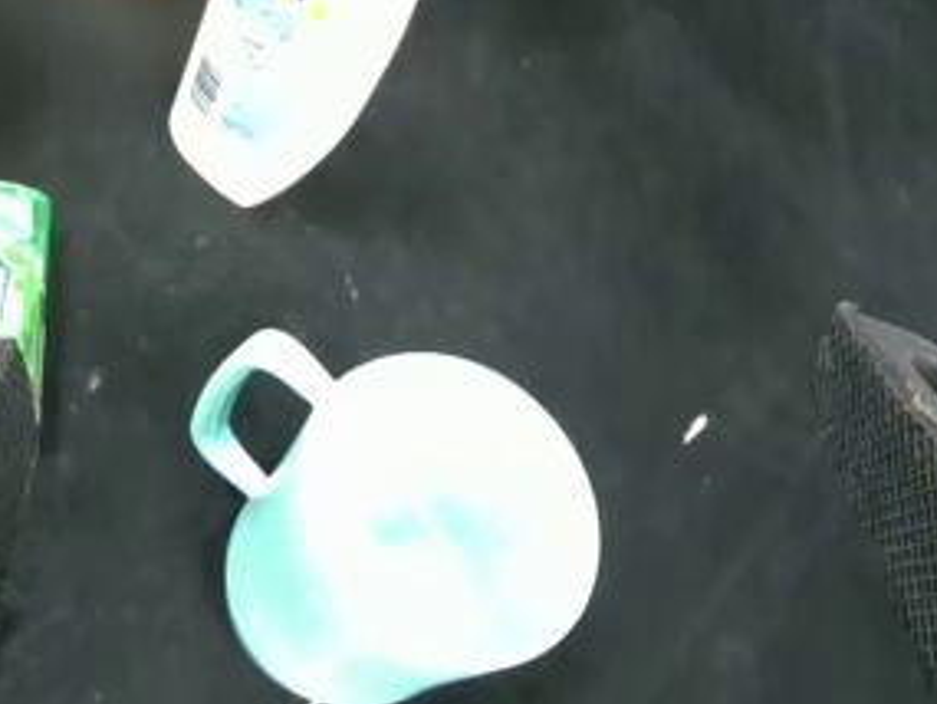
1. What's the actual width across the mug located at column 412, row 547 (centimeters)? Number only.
10
